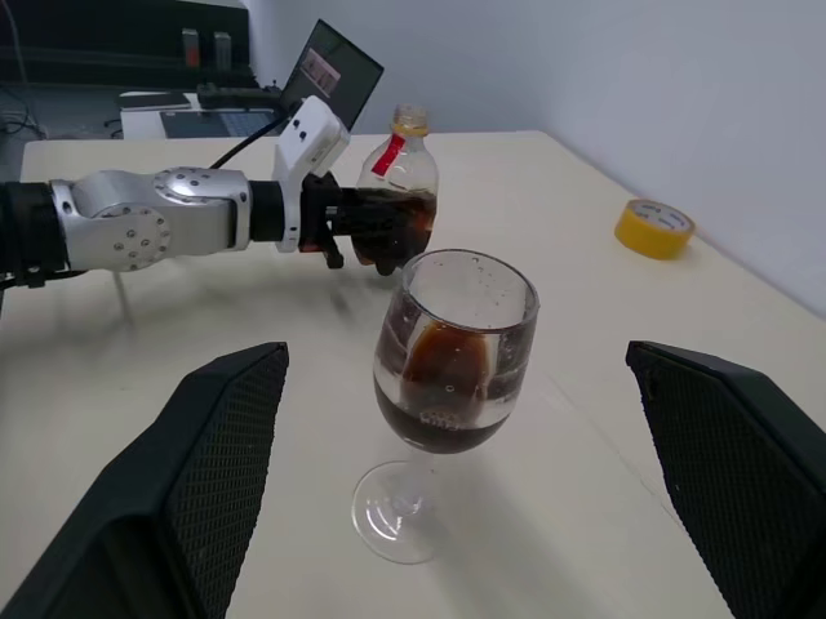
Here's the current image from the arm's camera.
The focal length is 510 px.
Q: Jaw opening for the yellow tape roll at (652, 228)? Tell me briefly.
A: The yellow tape roll at (652, 228): about 0.08 metres.
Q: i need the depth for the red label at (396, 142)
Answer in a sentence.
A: The depth is 0.41 metres.
